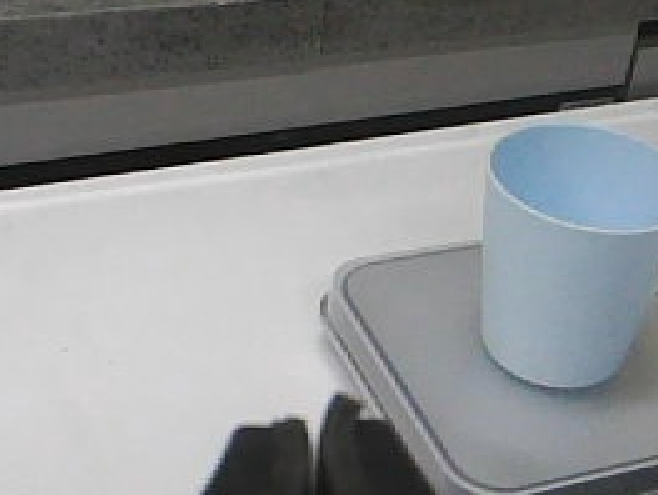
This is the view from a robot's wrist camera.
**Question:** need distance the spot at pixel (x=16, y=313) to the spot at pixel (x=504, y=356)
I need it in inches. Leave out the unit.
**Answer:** 8.6

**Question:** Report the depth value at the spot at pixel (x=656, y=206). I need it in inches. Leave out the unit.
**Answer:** 18.1

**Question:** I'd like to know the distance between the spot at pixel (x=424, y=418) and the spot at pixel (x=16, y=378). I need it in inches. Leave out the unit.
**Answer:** 6.9

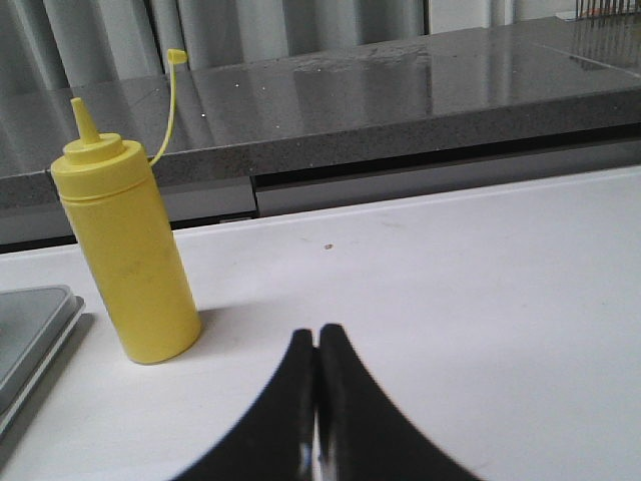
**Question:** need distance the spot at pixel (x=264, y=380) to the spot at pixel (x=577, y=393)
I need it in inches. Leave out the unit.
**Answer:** 8.1

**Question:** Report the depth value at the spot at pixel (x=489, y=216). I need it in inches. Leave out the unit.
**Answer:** 20.5

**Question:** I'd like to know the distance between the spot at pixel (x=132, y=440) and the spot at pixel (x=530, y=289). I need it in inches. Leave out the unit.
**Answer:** 12.5

